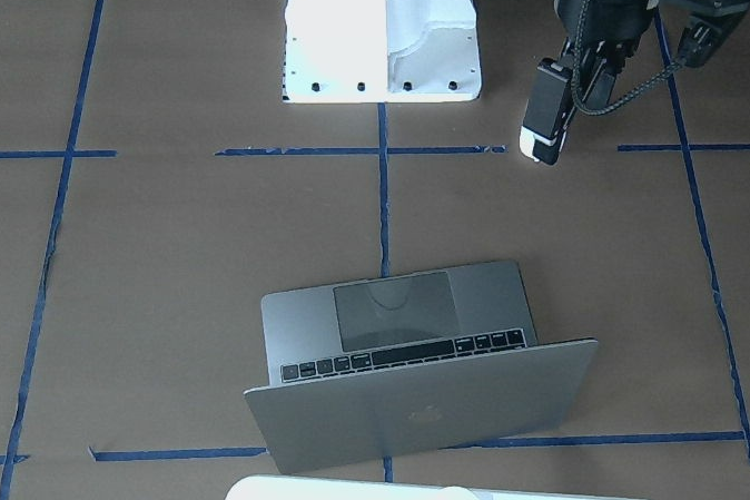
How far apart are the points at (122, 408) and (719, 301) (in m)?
0.702
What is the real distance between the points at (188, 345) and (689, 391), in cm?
57.5
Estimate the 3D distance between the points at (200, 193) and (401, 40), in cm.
33.2
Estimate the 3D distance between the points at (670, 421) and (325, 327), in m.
0.404
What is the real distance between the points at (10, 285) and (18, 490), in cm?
24.7
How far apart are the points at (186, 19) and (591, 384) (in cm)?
75.5
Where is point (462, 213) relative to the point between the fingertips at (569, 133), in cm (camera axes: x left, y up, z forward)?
8.5, -1.7, 29.0
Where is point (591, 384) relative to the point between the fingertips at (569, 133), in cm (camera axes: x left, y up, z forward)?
-5.9, -22.9, 20.3
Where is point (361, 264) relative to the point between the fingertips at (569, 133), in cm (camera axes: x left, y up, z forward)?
20.9, -8.6, 25.1
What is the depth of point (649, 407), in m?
0.870
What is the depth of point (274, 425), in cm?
69.1
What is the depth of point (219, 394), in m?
0.850
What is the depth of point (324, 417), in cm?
68.7
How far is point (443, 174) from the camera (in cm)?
98.8
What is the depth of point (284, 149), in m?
0.995
